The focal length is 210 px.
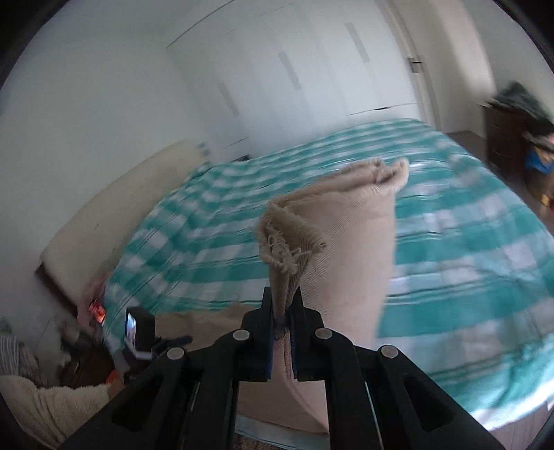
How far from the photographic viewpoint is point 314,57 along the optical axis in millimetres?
1557

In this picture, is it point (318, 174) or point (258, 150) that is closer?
point (318, 174)

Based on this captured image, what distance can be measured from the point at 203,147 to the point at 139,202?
121.5 cm

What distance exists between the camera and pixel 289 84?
5.964ft

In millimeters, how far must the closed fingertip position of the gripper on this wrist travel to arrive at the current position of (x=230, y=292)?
508

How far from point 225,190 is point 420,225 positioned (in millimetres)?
1214

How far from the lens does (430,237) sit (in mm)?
427

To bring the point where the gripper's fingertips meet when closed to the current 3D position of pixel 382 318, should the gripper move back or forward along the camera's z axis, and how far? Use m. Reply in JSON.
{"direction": "forward", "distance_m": 0.217}

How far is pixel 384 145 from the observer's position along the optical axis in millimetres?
952

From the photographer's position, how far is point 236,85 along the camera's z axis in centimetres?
191.8

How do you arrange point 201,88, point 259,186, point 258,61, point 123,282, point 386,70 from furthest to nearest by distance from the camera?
point 201,88
point 258,61
point 386,70
point 259,186
point 123,282

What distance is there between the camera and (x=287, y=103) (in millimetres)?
1968

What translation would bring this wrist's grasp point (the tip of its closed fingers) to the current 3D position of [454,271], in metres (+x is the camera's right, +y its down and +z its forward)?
(0.363, 0.032, 0.201)

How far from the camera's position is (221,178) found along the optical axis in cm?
149.1

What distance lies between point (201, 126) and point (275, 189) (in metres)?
1.832

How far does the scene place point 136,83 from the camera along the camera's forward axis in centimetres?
130.8

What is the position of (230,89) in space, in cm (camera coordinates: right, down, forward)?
(-57.2, -170.2, 195.5)

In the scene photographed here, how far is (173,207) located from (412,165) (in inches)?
47.54

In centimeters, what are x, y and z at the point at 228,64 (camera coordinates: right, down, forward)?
(-58.6, -194.9, 175.1)

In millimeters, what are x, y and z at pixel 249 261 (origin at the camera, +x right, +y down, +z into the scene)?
(-98, 75, 678)

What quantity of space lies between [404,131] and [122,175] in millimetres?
1957

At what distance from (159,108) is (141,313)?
221.2cm

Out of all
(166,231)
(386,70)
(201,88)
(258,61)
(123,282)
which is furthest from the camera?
(201,88)

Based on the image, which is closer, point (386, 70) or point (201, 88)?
point (386, 70)

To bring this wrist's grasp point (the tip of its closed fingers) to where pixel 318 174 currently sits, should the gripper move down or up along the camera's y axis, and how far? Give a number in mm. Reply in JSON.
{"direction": "up", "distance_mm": 346}

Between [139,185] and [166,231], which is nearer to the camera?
[166,231]

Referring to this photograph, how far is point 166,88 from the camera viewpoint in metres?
1.680
